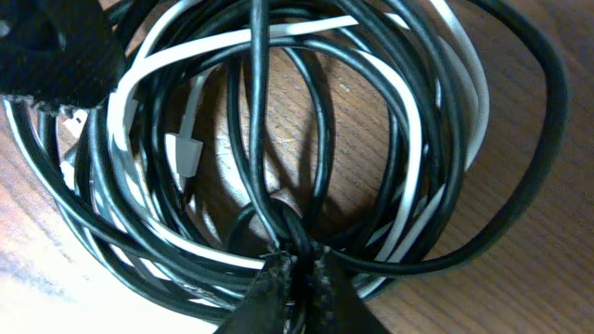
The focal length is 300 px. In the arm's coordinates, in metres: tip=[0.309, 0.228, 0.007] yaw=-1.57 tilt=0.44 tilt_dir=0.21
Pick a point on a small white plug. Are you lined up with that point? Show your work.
Small white plug: pixel (182, 152)
Going straight down, the gripper lands at: (298, 259)
Offset right in the picture ≈ -0.041 m
Offset up in the picture ≈ 0.039 m
Picture right, in the arm's axes = (cos(yaw), sin(yaw)) = (cos(-1.57), sin(-1.57)) = (0.001, -1.000)
Picture up, in the arm's axes = (-sin(yaw), cos(yaw)) = (1.000, 0.001)
Move = offset right * picture right + offset up * picture up = -0.041 * (0.001, -1.000) + 0.039 * (1.000, 0.001) = (0.039, 0.041) m
New position = tip + move = (0.309, 0.228) + (0.039, 0.041) = (0.348, 0.269) m
Length of the move = sqrt(0.039^2 + 0.041^2) = 0.057 m
Lined up (within 0.02 m)? 0.057 >= 0.02, so no
